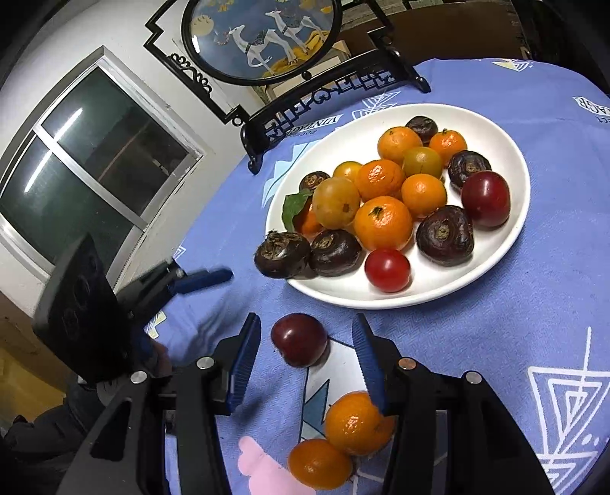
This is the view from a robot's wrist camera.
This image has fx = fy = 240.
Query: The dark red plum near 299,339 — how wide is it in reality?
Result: 4 cm
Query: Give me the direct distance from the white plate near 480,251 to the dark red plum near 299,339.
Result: 14 cm
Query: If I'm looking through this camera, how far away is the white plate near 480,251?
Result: 12 cm
